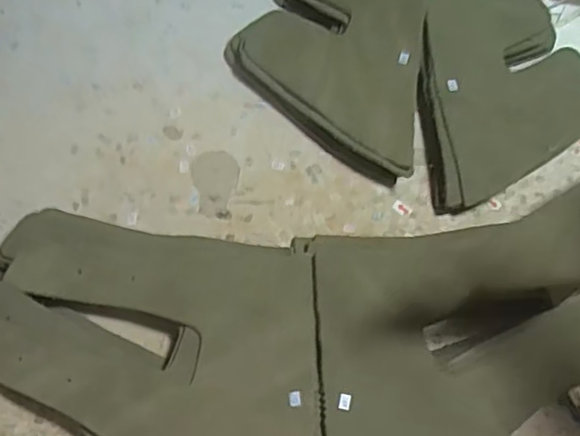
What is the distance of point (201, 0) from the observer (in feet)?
1.418

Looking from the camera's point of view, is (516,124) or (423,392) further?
(516,124)

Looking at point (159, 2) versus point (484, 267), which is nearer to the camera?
point (484, 267)

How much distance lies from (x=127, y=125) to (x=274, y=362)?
0.580 ft

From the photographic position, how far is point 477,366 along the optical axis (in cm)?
31.6

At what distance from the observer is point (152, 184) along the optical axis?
1.205 feet

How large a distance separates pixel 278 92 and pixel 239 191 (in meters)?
0.067

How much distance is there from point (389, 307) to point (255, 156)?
4.94 inches

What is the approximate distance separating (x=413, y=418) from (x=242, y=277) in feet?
0.371

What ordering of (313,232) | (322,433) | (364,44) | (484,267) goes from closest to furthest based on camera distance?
(484,267) < (322,433) < (313,232) < (364,44)

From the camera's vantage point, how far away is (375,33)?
406mm

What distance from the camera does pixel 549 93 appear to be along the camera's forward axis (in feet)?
1.303

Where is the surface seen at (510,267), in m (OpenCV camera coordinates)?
(0.093, 0.021, 0.264)

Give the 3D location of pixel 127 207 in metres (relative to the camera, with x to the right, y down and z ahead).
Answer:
(-0.095, -0.006, 0.360)

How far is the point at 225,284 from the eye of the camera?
32.2 centimetres

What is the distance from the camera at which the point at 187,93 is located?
0.398 m

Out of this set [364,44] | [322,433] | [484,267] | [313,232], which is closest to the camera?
[484,267]

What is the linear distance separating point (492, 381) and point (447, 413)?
0.093ft

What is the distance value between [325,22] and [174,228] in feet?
0.555

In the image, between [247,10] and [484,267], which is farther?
[247,10]

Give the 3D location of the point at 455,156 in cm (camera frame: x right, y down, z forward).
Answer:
(9.7, -3.5, 37.4)

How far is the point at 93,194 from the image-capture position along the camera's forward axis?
0.361m

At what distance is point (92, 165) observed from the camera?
36.9 centimetres
